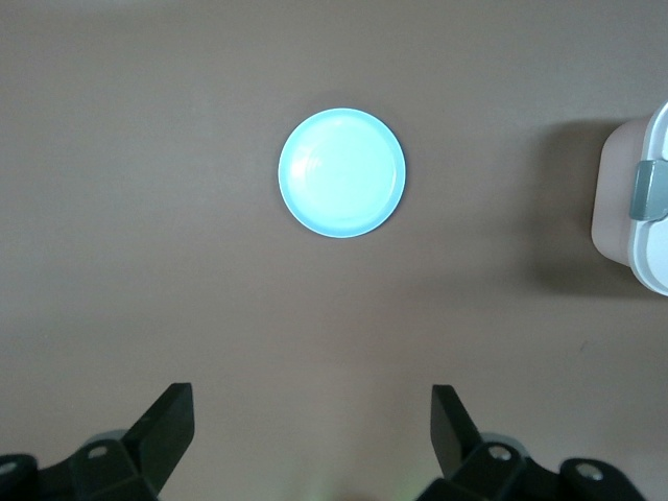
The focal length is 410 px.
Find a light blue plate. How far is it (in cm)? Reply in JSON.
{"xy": [341, 164], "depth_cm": 59.5}
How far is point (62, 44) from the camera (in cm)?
59.9
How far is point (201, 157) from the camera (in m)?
0.614
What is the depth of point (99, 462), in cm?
10.0
